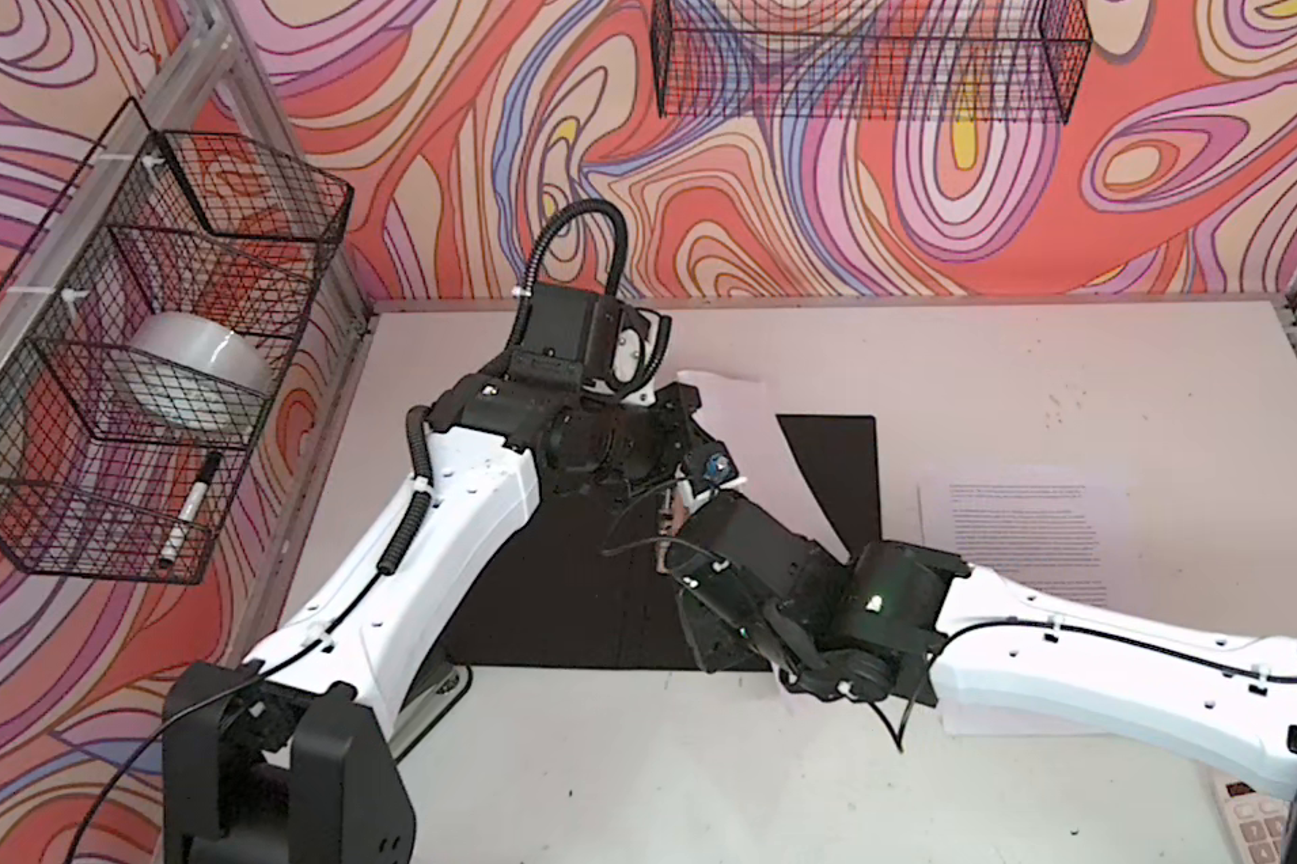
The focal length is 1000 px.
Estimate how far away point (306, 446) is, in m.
1.154
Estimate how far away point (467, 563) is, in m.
0.541
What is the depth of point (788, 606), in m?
0.561
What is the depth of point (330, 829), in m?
0.430
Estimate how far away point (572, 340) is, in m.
0.657
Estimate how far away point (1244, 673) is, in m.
0.468
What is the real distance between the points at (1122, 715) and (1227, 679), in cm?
5.3
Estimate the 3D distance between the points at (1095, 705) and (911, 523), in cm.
54.1
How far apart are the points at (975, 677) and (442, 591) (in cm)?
28.0
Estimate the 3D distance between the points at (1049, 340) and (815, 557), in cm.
71.5
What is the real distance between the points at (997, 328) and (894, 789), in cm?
59.1
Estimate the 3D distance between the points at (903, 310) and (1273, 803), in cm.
68.5
